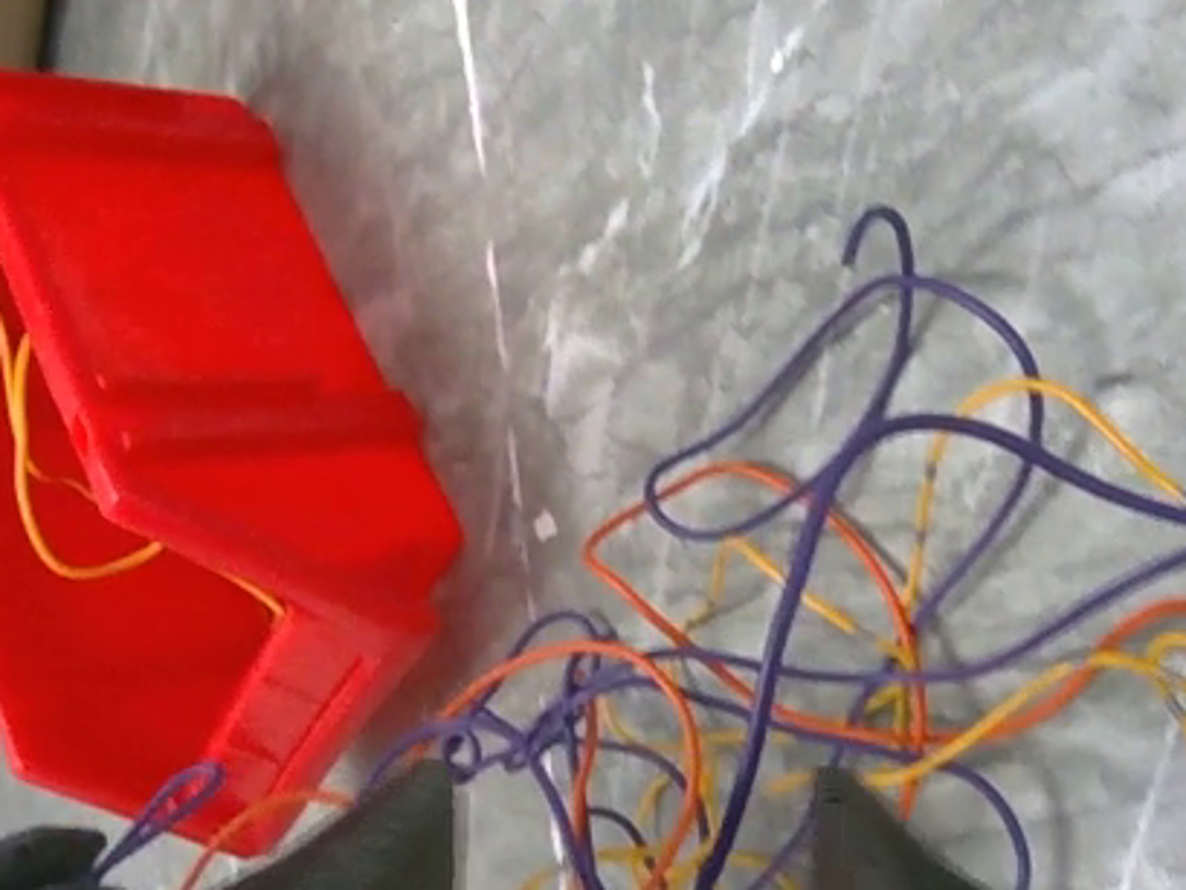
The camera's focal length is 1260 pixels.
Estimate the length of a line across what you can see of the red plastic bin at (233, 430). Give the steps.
Real size ≈ 17.2 cm
Opposite edges: (22, 74), (287, 789)
Size in pixels = √((287 − 22)² + (789 − 74)²) = 763 px
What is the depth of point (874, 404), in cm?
20.2
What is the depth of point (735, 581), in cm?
23.1
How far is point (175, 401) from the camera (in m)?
0.25
